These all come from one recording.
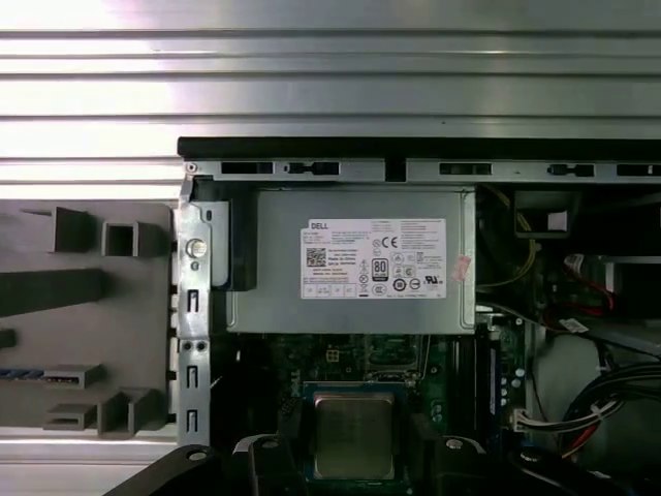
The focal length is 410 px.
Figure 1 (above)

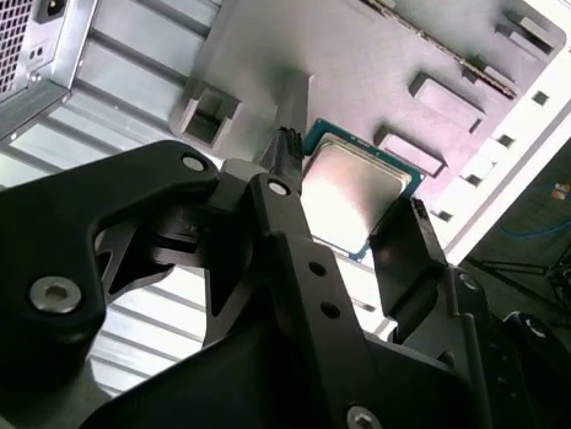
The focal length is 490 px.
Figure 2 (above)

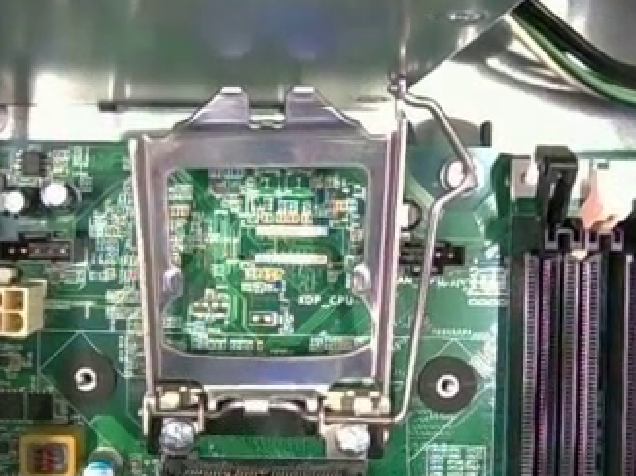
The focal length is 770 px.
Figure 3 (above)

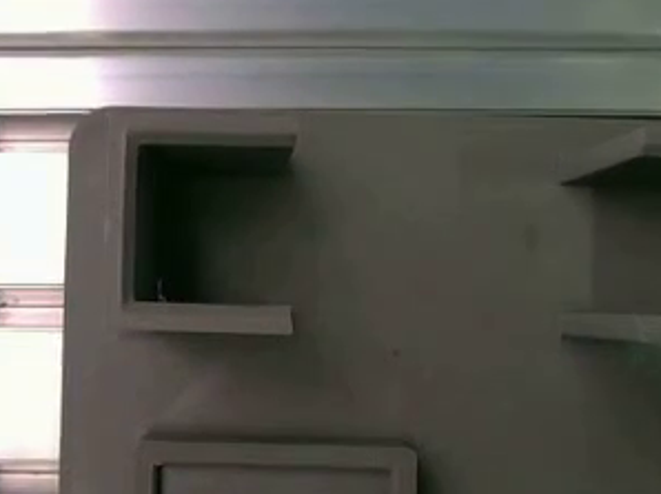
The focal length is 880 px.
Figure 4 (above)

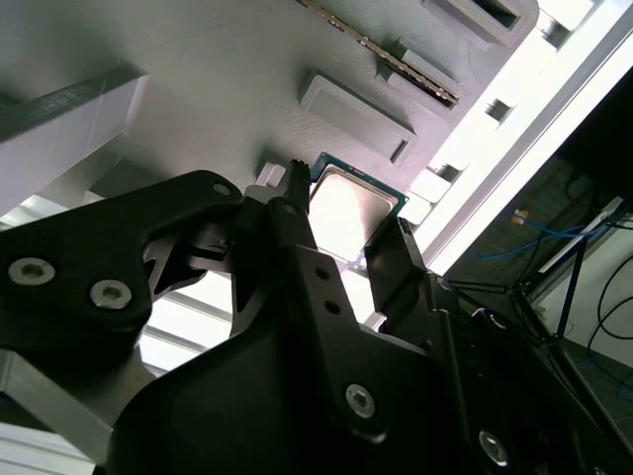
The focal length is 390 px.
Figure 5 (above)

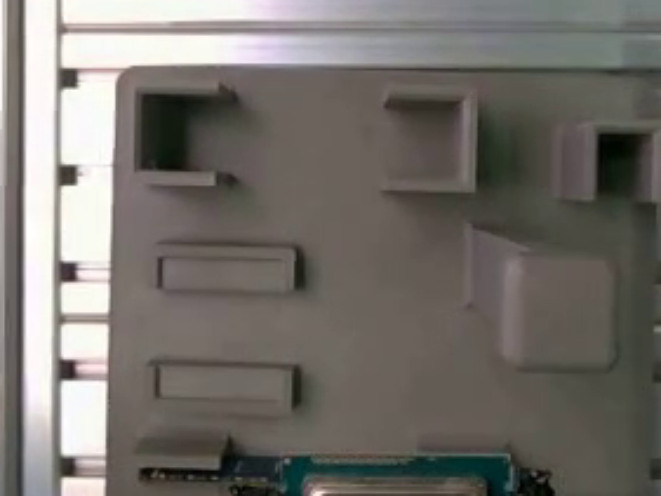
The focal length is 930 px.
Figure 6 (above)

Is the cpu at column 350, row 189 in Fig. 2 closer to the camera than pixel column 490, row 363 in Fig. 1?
yes
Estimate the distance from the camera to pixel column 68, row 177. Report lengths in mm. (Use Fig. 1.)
380 mm
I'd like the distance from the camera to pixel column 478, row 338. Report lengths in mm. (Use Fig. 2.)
94 mm
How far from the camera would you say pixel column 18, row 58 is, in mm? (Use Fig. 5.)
179 mm
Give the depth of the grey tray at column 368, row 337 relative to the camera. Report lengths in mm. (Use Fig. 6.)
376 mm
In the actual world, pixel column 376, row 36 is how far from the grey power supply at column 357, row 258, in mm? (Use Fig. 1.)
261 mm
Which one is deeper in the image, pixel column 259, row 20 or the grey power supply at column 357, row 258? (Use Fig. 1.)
pixel column 259, row 20
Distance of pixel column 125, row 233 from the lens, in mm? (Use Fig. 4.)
150 mm
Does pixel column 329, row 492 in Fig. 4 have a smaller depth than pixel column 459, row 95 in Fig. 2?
yes
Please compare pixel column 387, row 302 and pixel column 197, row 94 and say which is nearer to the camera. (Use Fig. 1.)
pixel column 387, row 302
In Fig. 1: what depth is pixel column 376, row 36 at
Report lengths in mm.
378 mm
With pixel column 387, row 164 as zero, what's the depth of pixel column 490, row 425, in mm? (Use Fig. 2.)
-68 mm
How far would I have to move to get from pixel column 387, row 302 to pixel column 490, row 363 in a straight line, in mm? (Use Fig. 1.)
175 mm
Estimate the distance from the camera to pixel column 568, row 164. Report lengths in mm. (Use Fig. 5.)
1100 mm
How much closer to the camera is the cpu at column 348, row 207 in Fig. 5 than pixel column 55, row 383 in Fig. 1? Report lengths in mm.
198 mm
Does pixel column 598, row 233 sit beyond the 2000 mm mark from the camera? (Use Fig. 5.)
no
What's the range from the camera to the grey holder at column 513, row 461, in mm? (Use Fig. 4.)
195 mm
